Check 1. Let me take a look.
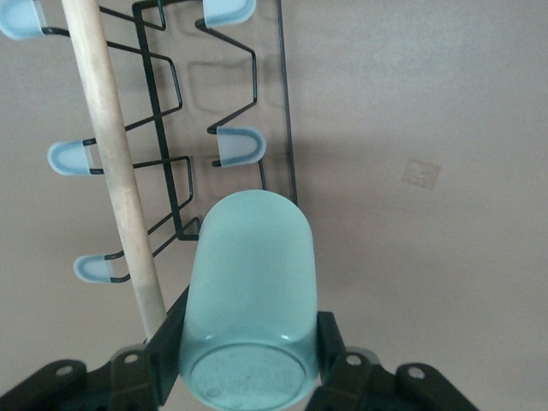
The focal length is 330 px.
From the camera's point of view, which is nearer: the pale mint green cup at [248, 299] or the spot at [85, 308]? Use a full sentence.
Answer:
Of the pale mint green cup at [248, 299] and the spot at [85, 308], nearest the camera position is the pale mint green cup at [248, 299].
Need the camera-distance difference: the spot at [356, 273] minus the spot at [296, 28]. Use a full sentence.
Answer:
The spot at [356, 273] sits deeper in the scene than the spot at [296, 28], by 6.3 cm.
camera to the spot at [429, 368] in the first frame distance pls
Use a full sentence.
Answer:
The z-distance from the camera to the spot at [429, 368] in the first frame is 10.6 cm.
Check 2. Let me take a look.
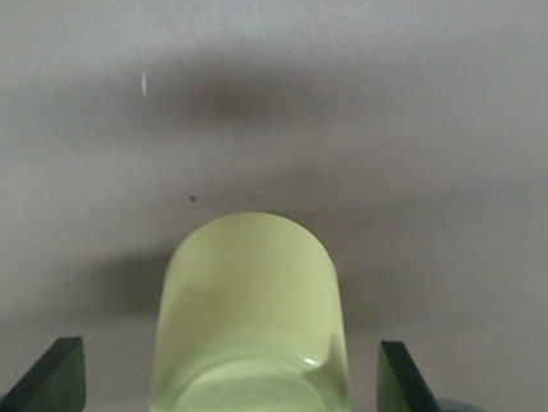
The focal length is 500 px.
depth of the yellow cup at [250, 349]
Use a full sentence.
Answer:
The camera is separated from the yellow cup at [250, 349] by 13.5 cm.
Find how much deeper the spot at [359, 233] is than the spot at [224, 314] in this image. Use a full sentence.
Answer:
The depth of the spot at [359, 233] exceeds that of the spot at [224, 314] by 7.0 cm.
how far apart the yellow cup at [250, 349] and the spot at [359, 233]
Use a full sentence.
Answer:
From the yellow cup at [250, 349] to the spot at [359, 233] it is 9.6 cm.
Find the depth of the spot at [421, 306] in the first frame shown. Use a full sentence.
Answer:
Along the camera's viewing axis, the spot at [421, 306] in the first frame shown is 34.7 cm out.
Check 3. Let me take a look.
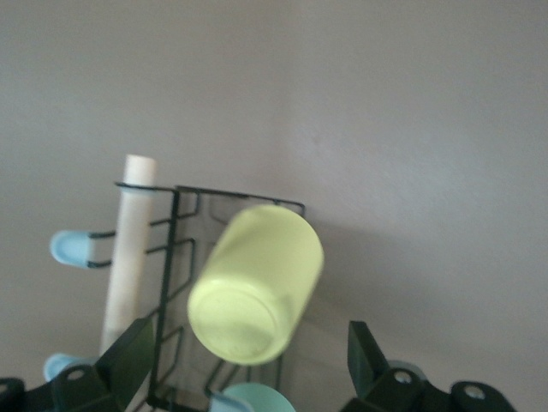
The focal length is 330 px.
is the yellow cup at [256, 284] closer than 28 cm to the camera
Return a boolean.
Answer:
true
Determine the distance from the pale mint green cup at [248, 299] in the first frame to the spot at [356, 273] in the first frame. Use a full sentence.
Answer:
In the real scene, the pale mint green cup at [248, 299] in the first frame and the spot at [356, 273] in the first frame are separated by 24.3 cm, point to point.
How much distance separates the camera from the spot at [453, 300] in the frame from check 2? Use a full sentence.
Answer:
The estimated depth of the spot at [453, 300] in the frame from check 2 from the camera is 22.7 cm.
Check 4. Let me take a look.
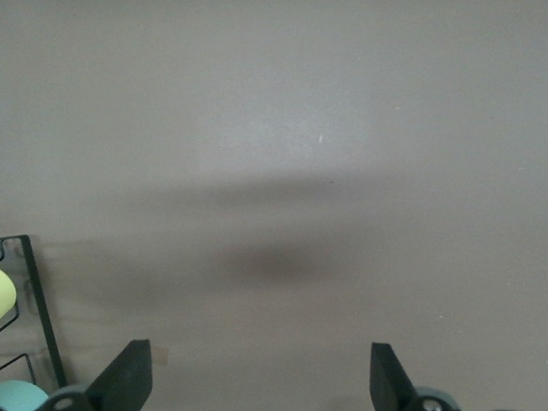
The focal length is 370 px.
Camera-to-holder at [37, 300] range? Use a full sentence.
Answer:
Measured from the camera, the holder at [37, 300] is 45.4 cm away.
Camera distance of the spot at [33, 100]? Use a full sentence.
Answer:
From where the picture was taken, the spot at [33, 100] is about 42.4 cm away.
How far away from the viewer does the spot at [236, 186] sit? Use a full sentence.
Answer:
The camera sees the spot at [236, 186] at a depth of 43.2 cm.
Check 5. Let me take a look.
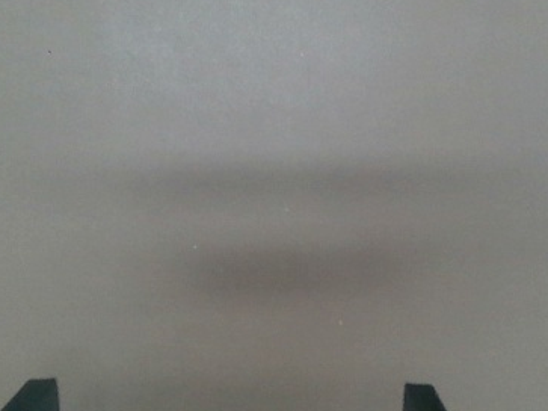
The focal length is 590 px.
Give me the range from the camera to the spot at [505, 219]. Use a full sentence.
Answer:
The spot at [505, 219] appears at a camera distance of 54.3 cm.
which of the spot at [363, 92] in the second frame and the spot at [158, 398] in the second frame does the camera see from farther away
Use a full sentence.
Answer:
Comparing how far the spot at [363, 92] in the second frame and the spot at [158, 398] in the second frame are from the camera, the farther is the spot at [363, 92] in the second frame.
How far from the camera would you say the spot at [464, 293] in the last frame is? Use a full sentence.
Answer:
The z-distance from the camera to the spot at [464, 293] in the last frame is 55.5 cm.
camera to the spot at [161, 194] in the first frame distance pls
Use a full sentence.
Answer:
The depth at the spot at [161, 194] in the first frame is 35.5 cm.
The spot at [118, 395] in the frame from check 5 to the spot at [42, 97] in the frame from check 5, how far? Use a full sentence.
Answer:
The actual distance between the spot at [118, 395] in the frame from check 5 and the spot at [42, 97] in the frame from check 5 is close to 28.8 cm.
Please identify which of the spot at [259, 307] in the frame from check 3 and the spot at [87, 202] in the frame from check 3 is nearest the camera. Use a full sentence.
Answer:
Between the spot at [259, 307] in the frame from check 3 and the spot at [87, 202] in the frame from check 3, the lens is nearest to the spot at [259, 307] in the frame from check 3.
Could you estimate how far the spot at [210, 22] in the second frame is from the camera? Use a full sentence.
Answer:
Seen from the camera, the spot at [210, 22] in the second frame lies at a depth of 19.1 cm.
